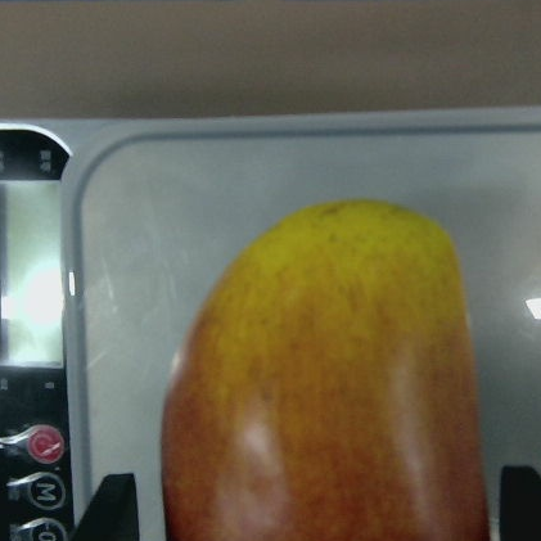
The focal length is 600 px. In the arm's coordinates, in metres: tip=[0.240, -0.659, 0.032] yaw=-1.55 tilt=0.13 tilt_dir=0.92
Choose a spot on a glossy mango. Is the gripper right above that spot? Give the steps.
Glossy mango: pixel (323, 454)
Spot straight below the gripper: (317, 445)
Error right in the picture ≈ 0.004 m
Error up in the picture ≈ 0.026 m
Picture right, in the arm's axes = (cos(yaw), sin(yaw)) = (cos(-1.55), sin(-1.55)) = (0.021, -1.000)
Picture up, in the arm's axes = (-sin(yaw), cos(yaw)) = (1.000, 0.021)
Move = error right · picture right + error up · picture up = 0.004 · (0.021, -1.000) + 0.026 · (1.000, 0.021) = (0.026, -0.003) m
New position = tip + move = (0.240, -0.659) + (0.026, -0.003) = (0.266, -0.662) m
Distance to move = √(0.026² + (-0.003)²) = 0.026 m
Lined up (within 0.02 m)? 0.026 ≥ 0.02, so no
